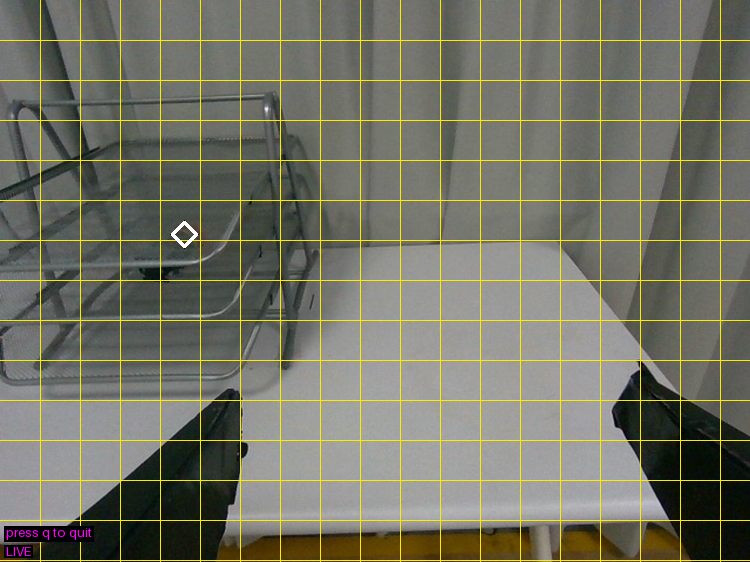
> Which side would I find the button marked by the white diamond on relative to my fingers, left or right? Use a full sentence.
In this image, the button marked by the white diamond sits on the gripper's left.
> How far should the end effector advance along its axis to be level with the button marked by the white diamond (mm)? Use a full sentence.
The forward distance from the fingertips along the tool axis to the button marked by the white diamond is 343 millimeters.
